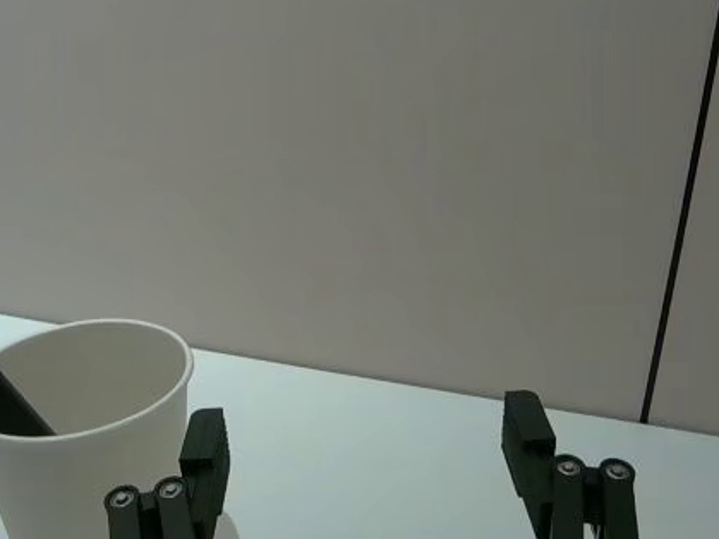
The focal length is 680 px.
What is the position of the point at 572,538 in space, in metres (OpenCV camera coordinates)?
(0.040, 0.051, 0.132)

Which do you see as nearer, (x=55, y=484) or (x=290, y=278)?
(x=55, y=484)

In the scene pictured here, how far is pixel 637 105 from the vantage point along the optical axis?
36.5 centimetres

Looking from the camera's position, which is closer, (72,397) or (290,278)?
(72,397)

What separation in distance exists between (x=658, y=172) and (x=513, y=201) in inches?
3.19

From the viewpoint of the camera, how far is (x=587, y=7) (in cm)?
35.1

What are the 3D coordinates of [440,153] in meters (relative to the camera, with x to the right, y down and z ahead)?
(0.049, -0.070, 0.405)

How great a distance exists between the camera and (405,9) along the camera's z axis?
1.235 ft

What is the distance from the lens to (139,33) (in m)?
0.424

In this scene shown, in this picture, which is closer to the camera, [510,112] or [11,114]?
[510,112]

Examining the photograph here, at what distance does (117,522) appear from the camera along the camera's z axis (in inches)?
5.36

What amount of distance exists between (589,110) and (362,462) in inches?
9.43

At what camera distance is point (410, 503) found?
1.229ft

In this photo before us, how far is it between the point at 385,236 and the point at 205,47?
0.166 meters

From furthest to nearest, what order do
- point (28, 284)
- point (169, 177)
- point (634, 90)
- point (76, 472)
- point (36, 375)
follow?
point (28, 284) > point (169, 177) > point (634, 90) > point (36, 375) > point (76, 472)

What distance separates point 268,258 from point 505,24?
216mm

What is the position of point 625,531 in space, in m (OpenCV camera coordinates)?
(0.051, 0.050, 0.132)

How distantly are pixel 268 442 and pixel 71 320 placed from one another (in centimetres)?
21.8

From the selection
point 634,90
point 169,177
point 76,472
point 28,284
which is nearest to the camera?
point 76,472

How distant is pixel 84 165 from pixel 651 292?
1.267ft

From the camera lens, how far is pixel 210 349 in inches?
20.12

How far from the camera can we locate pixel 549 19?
1.179 ft

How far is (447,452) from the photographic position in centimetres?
41.2
